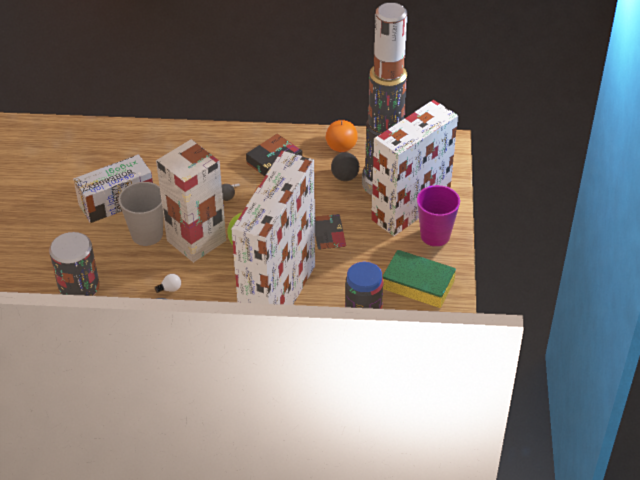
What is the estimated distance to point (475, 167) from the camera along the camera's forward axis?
138.50 inches

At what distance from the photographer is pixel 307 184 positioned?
81.59 inches

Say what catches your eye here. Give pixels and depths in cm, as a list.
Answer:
- cup (143, 212): 221.9 cm
- sponge (418, 278): 219.0 cm

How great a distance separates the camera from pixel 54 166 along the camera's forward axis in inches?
96.38

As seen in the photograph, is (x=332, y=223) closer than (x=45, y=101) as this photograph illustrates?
Yes

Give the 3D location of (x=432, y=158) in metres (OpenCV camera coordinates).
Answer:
(0.206, -0.149, 2.252)

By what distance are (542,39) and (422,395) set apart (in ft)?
8.098

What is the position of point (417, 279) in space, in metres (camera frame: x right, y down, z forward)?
(0.173, 0.070, 2.189)

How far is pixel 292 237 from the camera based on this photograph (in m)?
2.075

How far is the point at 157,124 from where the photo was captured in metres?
2.534

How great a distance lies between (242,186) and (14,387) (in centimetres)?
79.3

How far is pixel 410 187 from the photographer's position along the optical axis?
225.3 cm

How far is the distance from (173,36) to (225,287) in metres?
1.901

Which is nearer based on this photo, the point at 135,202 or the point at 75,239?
the point at 75,239

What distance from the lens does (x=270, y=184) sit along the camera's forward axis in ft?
6.640

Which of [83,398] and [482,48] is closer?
[83,398]

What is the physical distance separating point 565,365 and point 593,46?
151.6 centimetres

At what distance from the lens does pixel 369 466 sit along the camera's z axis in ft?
5.967
